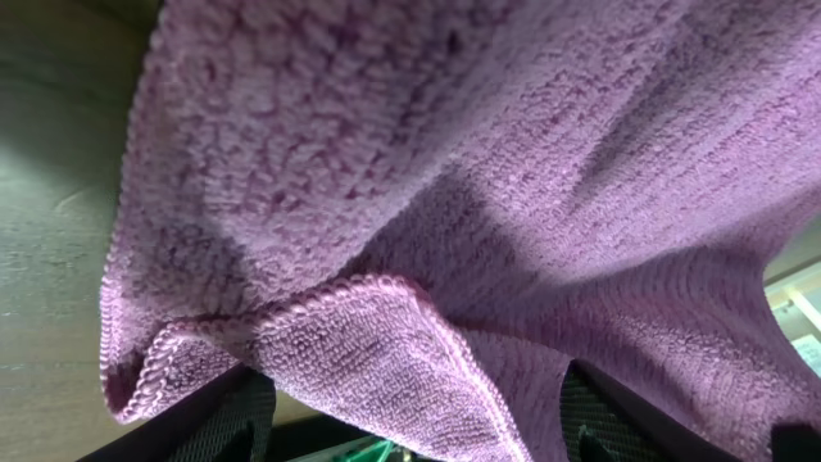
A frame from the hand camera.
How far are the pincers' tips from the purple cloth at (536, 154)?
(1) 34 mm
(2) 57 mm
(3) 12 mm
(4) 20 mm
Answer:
2
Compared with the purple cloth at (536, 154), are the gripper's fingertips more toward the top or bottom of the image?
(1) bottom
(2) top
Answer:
1
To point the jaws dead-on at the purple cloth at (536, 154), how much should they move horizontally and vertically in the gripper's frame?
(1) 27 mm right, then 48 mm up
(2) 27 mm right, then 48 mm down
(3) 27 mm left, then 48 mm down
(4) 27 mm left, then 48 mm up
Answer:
1
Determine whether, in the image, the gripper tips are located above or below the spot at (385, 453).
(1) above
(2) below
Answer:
1
